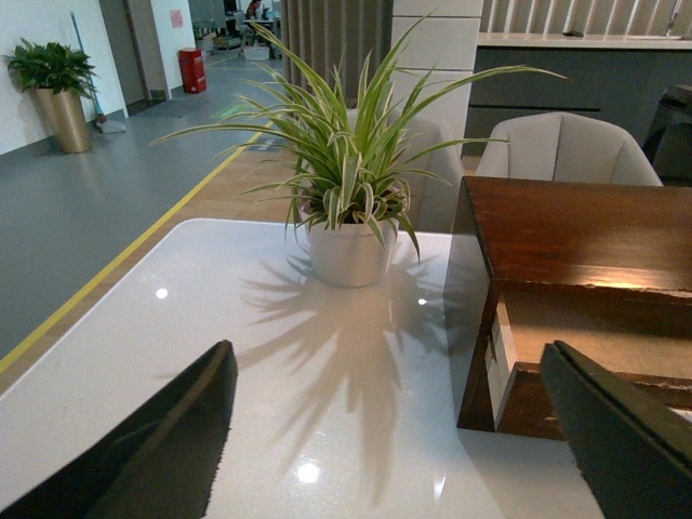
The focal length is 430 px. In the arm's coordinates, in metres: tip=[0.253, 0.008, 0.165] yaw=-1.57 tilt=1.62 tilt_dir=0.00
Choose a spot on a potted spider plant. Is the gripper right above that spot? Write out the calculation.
Potted spider plant: at (348, 184)
Spot straight below the gripper: below the picture
Error right in the picture ≈ 0.000 m
Error up in the picture ≈ 0.428 m
Picture right, in the arm's axes = (cos(yaw), sin(yaw)) = (cos(-1.57), sin(-1.57)) = (0.001, -1.000)
Picture up, in the arm's axes = (-sin(yaw), cos(yaw)) = (1.000, 0.001)
Move = error right × picture right + error up × picture up = 0.000 × (0.001, -1.000) + 0.428 × (1.000, 0.001) = (0.428, 0.000) m
Goal = tip + move = (0.253, 0.008) + (0.428, 0.000) = (0.681, 0.008) m
Distance to move = √(0.428² + 0.000²) = 0.428 m
Lined up (within 0.02 m)? 0.428 ≥ 0.02, so no
